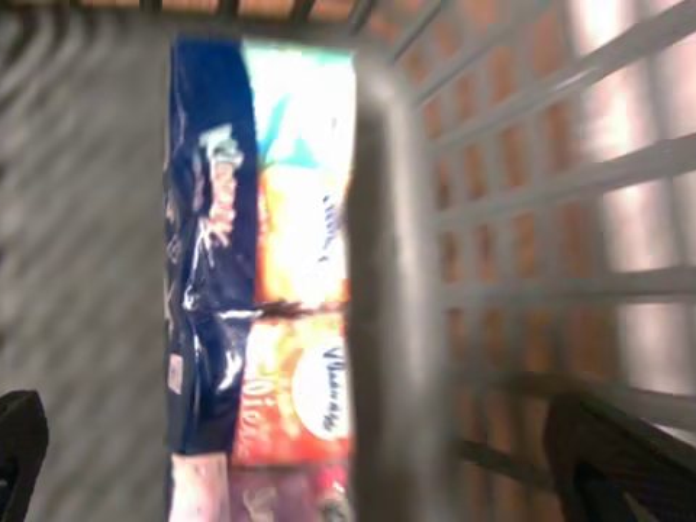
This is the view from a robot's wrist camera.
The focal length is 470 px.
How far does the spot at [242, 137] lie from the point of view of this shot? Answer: Around 0.175 meters
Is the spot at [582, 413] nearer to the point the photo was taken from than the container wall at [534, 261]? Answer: Yep
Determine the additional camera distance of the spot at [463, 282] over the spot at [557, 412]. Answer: Around 0.148 meters
